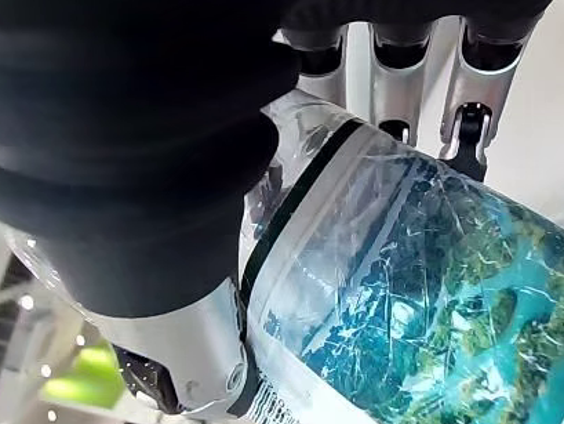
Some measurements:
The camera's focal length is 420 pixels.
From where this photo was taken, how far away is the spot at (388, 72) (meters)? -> 0.140
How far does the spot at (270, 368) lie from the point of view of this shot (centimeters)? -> 9.8
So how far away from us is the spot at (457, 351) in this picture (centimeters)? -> 8.4
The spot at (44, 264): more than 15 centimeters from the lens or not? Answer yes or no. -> no
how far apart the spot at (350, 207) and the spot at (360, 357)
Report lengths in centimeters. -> 3.4
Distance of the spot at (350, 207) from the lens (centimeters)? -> 9.5
